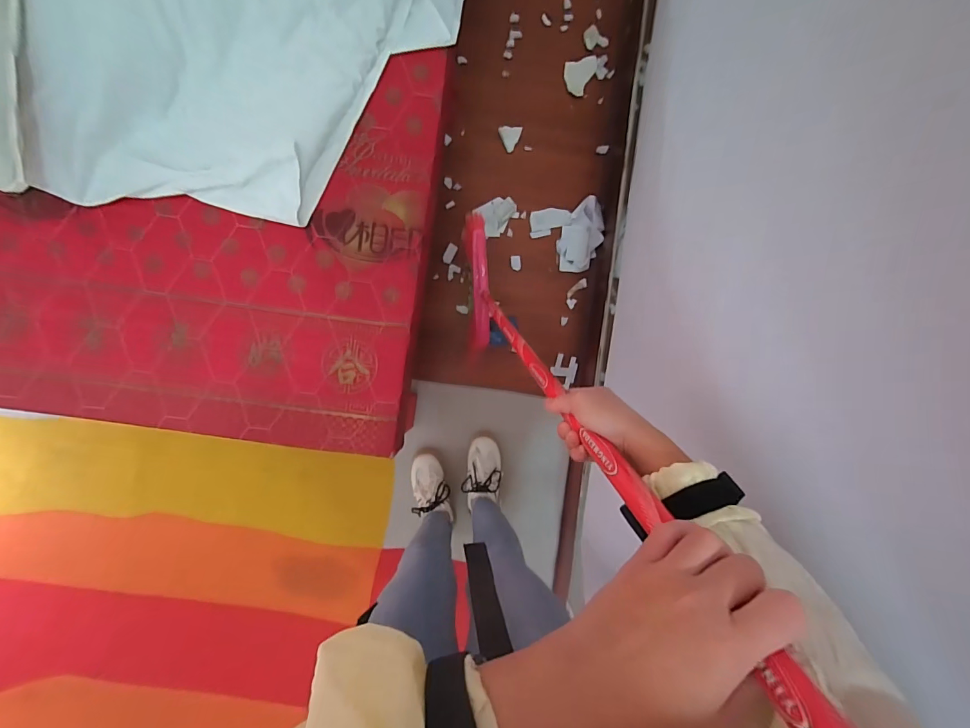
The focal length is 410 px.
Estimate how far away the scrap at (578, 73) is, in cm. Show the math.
Edges: (581, 59), (581, 97)
Actual span ~ 11.0 cm
Span in pixels = 97 - 59 = 38 px
Depth = focal length * actual span / span in pixels = 410 * 11.0 / 38 = 118.7 cm
